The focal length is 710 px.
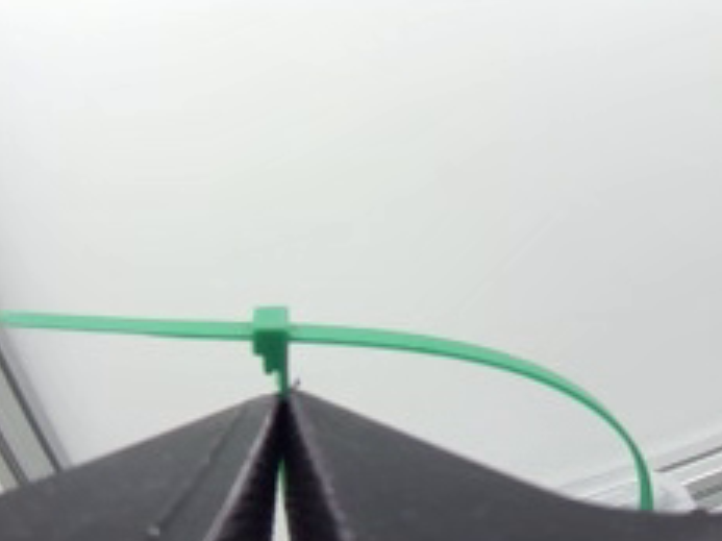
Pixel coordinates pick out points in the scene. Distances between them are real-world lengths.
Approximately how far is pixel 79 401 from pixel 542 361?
321 millimetres

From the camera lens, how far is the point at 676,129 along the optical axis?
404 mm

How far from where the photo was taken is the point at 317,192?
0.413m

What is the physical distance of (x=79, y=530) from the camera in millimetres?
47

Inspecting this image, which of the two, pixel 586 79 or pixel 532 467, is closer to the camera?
pixel 586 79

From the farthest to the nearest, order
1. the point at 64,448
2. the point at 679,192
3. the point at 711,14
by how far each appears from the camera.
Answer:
the point at 64,448 → the point at 679,192 → the point at 711,14

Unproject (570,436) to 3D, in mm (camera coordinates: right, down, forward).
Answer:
(155, 122, 498)

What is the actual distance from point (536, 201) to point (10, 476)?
0.397 meters

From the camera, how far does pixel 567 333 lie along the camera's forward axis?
46.1 cm

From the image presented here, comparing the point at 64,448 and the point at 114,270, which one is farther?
the point at 64,448

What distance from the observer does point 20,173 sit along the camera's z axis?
1.310 feet

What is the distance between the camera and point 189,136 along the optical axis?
0.395m

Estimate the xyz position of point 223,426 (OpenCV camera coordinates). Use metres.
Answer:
(-0.017, 0.020, 0.086)

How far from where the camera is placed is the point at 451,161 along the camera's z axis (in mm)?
408

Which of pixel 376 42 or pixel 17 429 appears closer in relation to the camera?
pixel 376 42

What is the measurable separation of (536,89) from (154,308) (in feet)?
0.889

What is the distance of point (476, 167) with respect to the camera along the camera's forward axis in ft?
1.345

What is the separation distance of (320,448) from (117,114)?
35.6cm

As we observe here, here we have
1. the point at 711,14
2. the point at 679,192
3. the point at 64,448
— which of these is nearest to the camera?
the point at 711,14

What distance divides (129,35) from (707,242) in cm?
38.8

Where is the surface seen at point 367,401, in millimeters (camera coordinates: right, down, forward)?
(5, 89, 476)

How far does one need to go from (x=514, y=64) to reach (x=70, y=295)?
12.27 inches

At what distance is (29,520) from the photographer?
0.047 m
